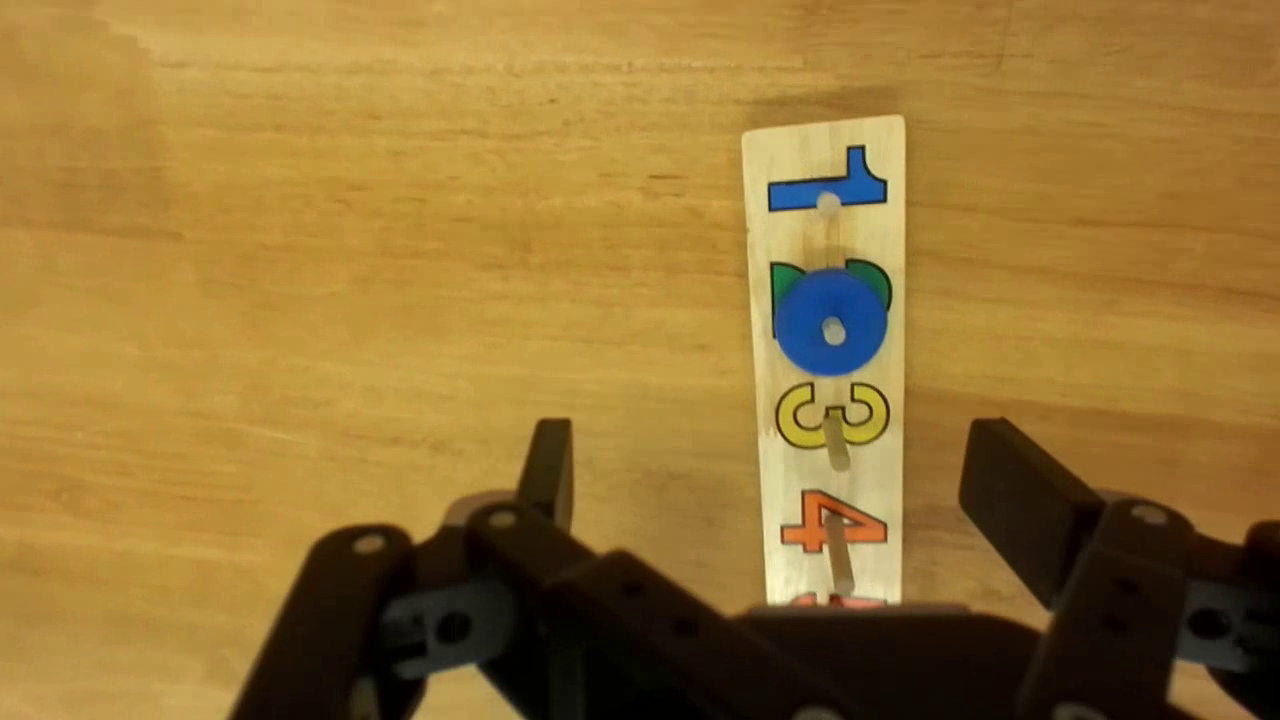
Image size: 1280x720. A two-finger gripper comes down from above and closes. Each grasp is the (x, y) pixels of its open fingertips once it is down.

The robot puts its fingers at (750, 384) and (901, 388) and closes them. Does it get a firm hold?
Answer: No

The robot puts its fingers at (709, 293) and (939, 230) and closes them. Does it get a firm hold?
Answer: No

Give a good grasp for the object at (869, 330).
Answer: [[749, 342], [917, 296]]

